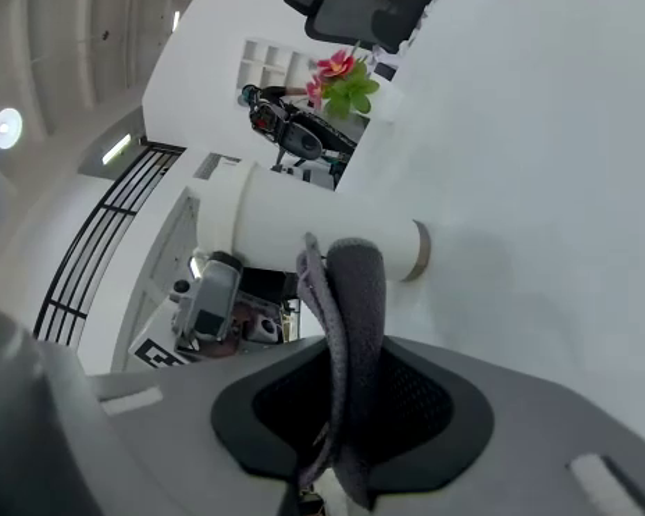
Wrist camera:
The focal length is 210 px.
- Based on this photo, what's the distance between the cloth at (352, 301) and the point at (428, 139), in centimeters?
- About 21.9 centimeters
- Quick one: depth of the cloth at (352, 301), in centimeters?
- About 7.9 centimeters
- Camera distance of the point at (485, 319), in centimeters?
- About 11.4 centimeters
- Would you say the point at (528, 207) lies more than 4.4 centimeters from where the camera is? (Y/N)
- Y
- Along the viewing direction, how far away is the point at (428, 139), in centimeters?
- About 19.6 centimeters
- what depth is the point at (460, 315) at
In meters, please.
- About 0.135 meters
